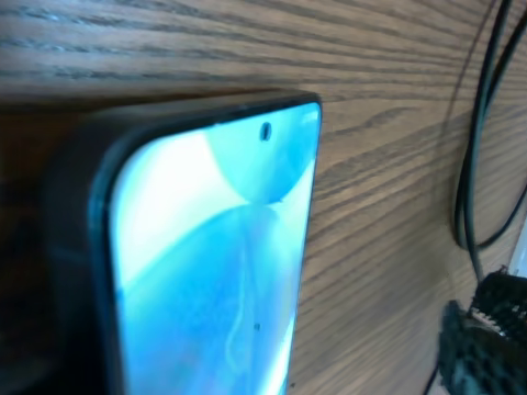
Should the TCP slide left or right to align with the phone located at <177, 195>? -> left
